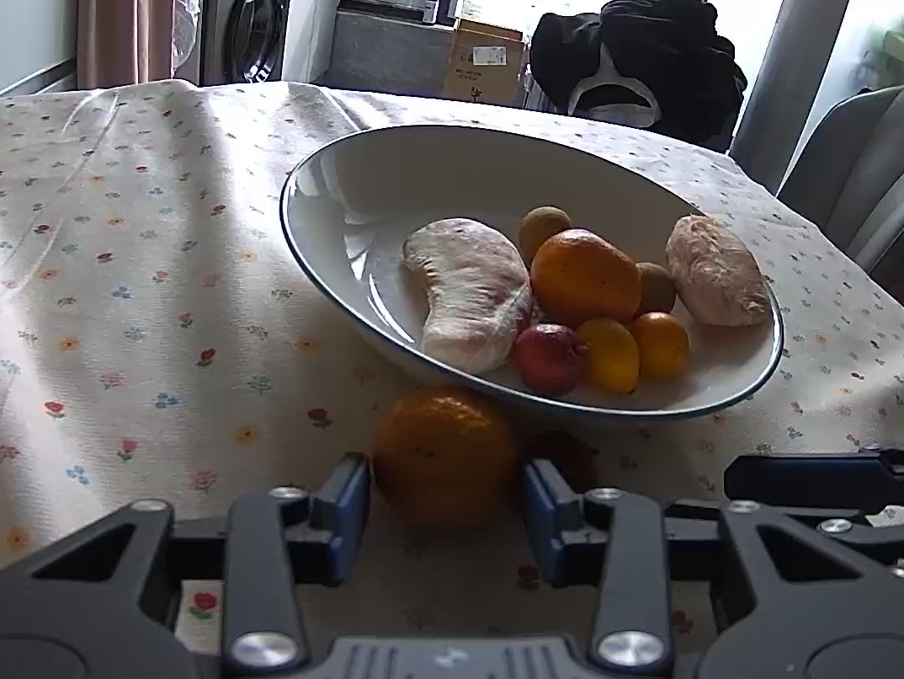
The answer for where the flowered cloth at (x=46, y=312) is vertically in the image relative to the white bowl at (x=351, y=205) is down.
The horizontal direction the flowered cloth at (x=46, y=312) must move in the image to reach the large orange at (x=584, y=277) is right.
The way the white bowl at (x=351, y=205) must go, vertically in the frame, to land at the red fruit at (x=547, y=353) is down.
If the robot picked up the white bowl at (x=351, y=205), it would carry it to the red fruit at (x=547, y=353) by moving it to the right in the frame.
